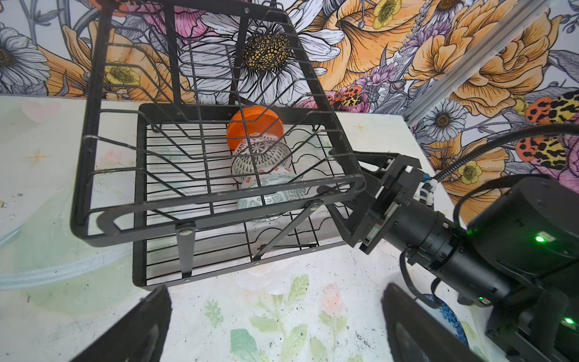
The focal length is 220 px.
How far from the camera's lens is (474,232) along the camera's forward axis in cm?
20.5

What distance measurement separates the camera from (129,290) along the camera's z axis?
29.8 cm

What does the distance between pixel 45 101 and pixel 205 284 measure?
42.6 centimetres

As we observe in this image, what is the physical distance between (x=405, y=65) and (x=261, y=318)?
65.2 centimetres

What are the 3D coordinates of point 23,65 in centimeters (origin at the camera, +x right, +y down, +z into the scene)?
(-45.8, -18.7, 34.2)

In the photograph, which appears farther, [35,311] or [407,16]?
[407,16]

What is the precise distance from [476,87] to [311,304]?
0.696 m

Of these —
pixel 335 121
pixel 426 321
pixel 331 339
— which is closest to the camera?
pixel 426 321

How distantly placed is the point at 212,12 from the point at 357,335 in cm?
50.6

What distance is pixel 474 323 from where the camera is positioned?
476 millimetres

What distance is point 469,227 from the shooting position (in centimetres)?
21.2

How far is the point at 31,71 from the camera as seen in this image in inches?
13.89

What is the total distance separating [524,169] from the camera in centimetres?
55.6

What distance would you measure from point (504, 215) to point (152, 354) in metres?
0.245

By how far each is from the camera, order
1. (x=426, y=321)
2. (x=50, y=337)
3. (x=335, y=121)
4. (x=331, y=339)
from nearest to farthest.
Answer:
(x=426, y=321), (x=335, y=121), (x=50, y=337), (x=331, y=339)

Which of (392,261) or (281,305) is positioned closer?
(281,305)

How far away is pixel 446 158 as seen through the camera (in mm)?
710

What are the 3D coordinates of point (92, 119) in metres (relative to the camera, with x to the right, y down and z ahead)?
(-0.136, -0.040, 0.141)

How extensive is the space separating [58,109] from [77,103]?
0.030 metres

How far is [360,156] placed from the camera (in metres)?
0.269

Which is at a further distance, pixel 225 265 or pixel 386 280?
pixel 386 280

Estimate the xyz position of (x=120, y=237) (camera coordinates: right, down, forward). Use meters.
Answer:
(-0.097, 0.030, 0.119)

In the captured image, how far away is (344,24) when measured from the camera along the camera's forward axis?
0.443 meters
